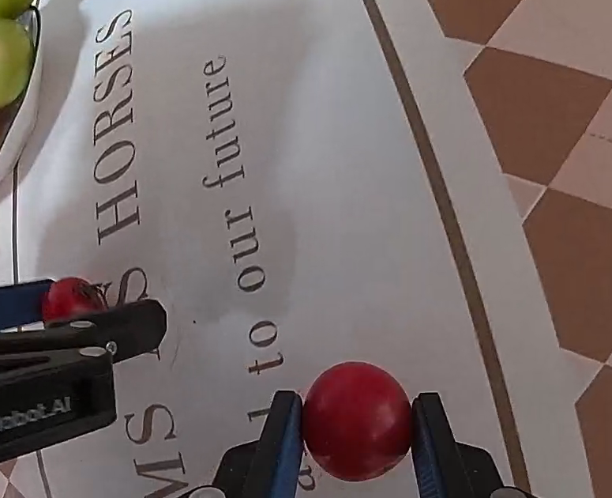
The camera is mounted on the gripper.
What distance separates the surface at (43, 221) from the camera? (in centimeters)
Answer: Roughly 24.1 centimeters from the viewpoint.
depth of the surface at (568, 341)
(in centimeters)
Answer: I'd say 13.4 centimeters.
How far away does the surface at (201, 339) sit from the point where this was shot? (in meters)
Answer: I'd estimate 0.186 meters.
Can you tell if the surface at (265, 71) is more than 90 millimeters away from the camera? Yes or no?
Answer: Yes.
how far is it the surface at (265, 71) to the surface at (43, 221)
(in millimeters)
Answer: Looks like 146 millimeters.
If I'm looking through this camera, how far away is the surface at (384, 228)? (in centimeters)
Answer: Around 16.5 centimeters.
